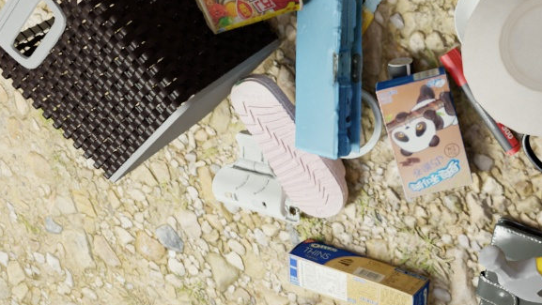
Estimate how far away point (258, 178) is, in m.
1.195
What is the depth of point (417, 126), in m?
1.040
